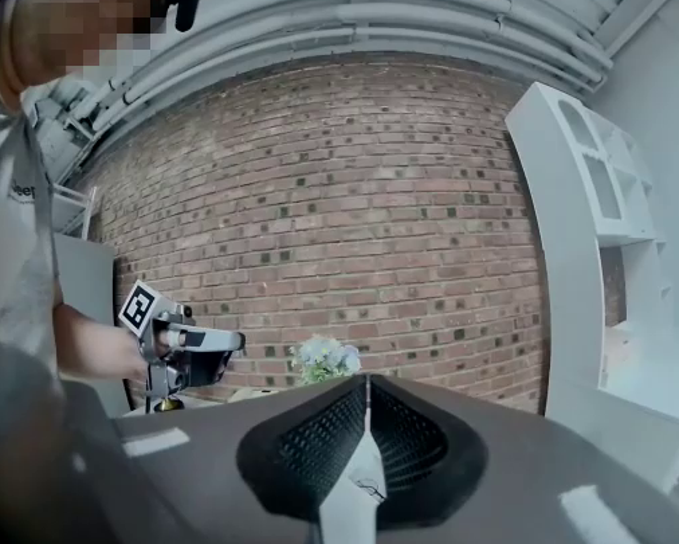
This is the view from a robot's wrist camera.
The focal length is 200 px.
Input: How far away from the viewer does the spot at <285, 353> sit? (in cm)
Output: About 73.6 centimeters
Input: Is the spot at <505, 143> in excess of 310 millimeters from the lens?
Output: Yes
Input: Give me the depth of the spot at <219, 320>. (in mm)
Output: About 787 millimeters
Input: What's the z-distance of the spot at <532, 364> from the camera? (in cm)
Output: About 58.5 centimeters
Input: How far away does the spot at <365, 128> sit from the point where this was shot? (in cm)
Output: About 78.0 centimeters
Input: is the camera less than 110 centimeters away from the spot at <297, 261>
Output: Yes
